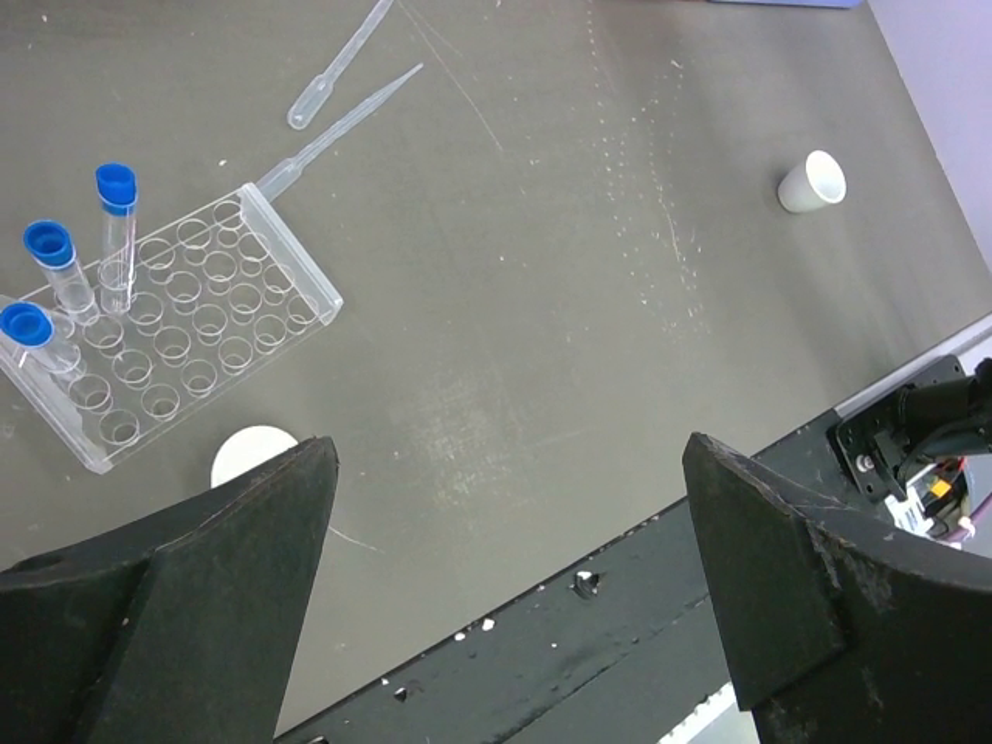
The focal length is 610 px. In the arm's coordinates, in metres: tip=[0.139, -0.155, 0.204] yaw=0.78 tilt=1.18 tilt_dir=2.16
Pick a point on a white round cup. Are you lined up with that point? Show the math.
White round cup: at (253, 445)
Spot straight below the gripper: (355, 497)
Offset right in the image: about -0.055 m
Offset up in the image: about 0.022 m
Image right, in the arm's axes = (cos(yaw), sin(yaw)) = (cos(0.78), sin(0.78)) = (0.711, 0.703)
Image up, in the arm's axes = (-sin(yaw), cos(yaw)) = (-0.703, 0.711)
Move = offset right * image right + offset up * image up = -0.055 * (0.711, 0.703) + 0.022 * (-0.703, 0.711) = (-0.055, -0.023) m
Goal = tip + move = (0.139, -0.155) + (-0.055, -0.023) = (0.084, -0.178) m
Distance to move = sqrt((-0.055)^2 + (-0.023)^2) = 0.060 m
Lined up (within 0.02 m)? 0.060 >= 0.02, so no
